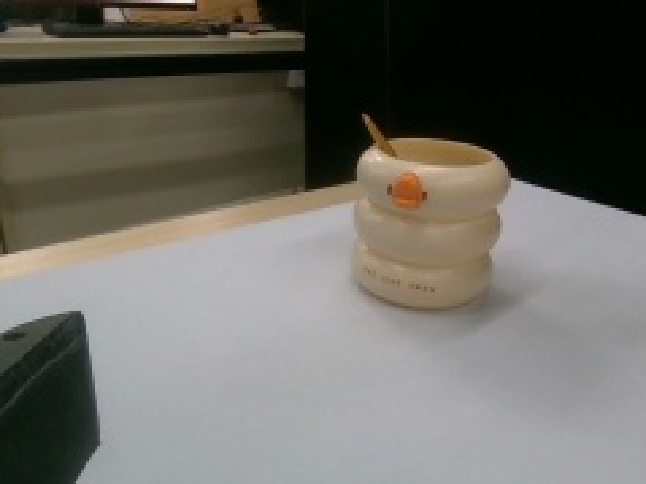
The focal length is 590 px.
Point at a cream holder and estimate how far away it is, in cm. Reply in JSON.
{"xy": [428, 223], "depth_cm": 37.0}
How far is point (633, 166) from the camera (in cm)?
104.4
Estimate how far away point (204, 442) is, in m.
0.274
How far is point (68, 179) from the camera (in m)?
1.498
